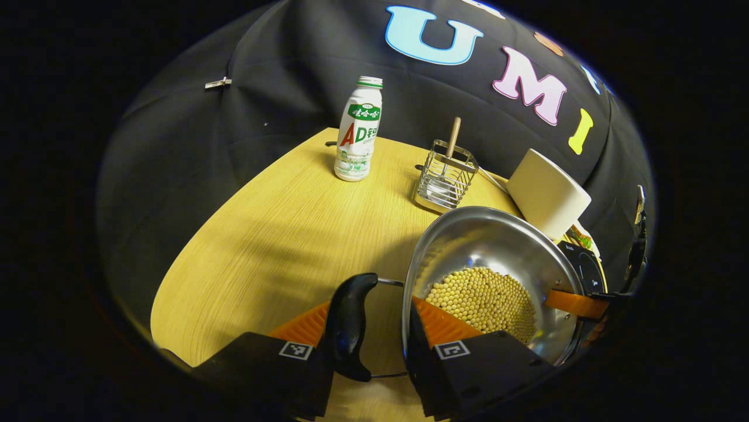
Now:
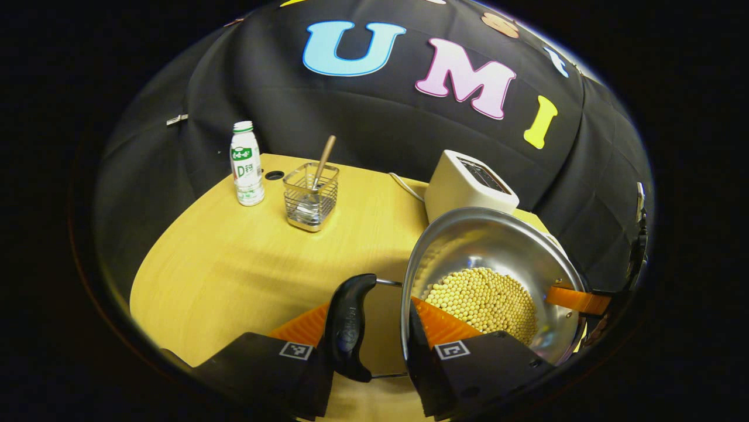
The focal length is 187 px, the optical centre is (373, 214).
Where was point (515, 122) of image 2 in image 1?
[563, 129]
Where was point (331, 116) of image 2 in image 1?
[410, 98]
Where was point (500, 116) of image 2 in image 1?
[554, 122]
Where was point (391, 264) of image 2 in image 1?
hidden
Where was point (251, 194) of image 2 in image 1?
[362, 166]
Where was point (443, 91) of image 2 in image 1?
[515, 94]
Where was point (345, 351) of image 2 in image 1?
on the gripper
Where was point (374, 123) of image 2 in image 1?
[453, 113]
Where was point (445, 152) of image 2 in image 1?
[531, 151]
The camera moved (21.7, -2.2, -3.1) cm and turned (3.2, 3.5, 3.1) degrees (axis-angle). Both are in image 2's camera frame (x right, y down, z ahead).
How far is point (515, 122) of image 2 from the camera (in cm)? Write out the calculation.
In image 1: (563, 129)
Lens distortion: too large to triangulate
Estimated depth ≈ 49.7 cm
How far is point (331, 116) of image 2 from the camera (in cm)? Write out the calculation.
In image 1: (410, 98)
Lens distortion: too large to triangulate
Estimated depth ≈ 55.1 cm
